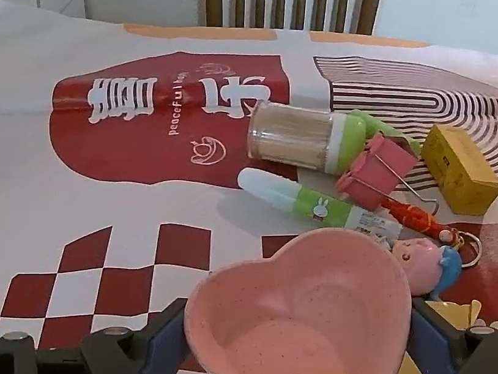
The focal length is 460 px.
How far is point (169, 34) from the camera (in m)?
0.499
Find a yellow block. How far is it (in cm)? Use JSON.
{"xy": [468, 183], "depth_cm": 30.1}
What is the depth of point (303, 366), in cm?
13.5
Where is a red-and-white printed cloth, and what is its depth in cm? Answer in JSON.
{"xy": [19, 169], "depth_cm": 31.0}
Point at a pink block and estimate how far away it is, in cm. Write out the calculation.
Location: (366, 180)
Endpoints: (356, 157), (395, 187)
Size in pixels = sqrt((395 - 356)^2 + (187 - 157)^2) = 49 px
True size: about 3.4 cm
Depth = focal length * true size / size in pixels = 460 * 3.4 / 49 = 31.9 cm
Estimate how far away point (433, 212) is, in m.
0.316
